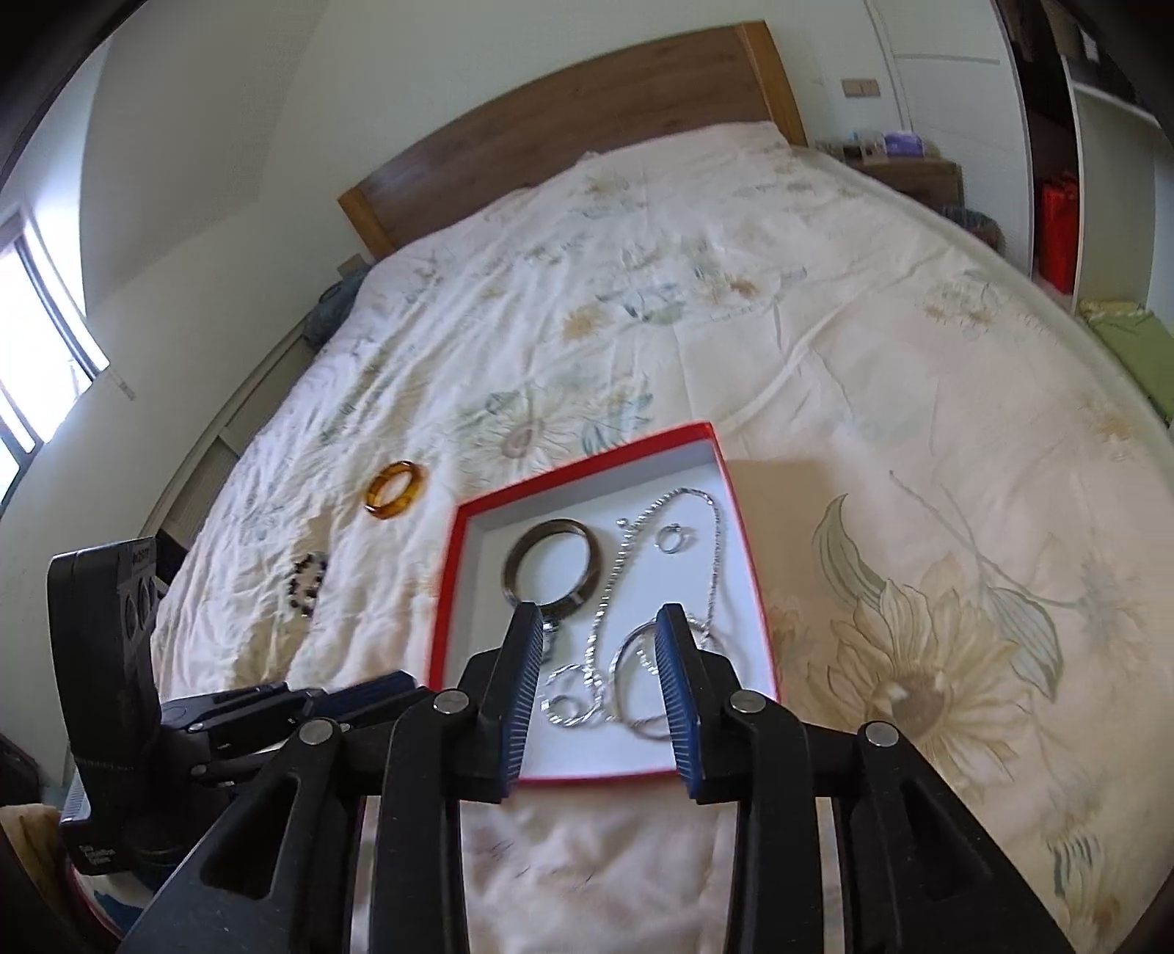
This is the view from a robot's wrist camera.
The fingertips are 125 mm off the bed.
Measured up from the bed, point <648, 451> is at 29 mm.
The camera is 239 mm above the bed.
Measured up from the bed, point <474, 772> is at 175 mm.
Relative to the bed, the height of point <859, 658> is 0 mm.
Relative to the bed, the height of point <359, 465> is 15 mm.
